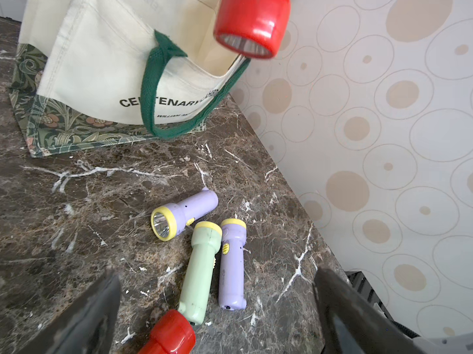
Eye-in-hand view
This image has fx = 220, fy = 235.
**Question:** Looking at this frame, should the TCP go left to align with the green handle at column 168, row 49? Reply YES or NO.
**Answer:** YES

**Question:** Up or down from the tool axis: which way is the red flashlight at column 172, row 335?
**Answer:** For pointing at the red flashlight at column 172, row 335, the required vertical shift in the end effector's frame is down.

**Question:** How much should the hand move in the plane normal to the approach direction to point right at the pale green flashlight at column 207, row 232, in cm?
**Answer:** Move 1.3 cm to the left and 15.2 cm down.

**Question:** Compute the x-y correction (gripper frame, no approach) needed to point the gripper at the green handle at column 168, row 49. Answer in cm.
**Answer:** The alignment correction needed for the green handle at column 168, row 49 in the gripper frame is 4.4 cm to the left and 8.0 cm up.

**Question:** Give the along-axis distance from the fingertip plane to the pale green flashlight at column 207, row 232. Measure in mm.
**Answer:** Around 183 mm to go.

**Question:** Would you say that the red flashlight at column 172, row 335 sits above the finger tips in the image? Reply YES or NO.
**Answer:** NO.

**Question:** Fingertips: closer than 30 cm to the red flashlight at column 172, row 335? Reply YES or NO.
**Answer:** YES

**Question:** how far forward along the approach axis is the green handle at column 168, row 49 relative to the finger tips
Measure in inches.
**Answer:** Something like 6.3 in.

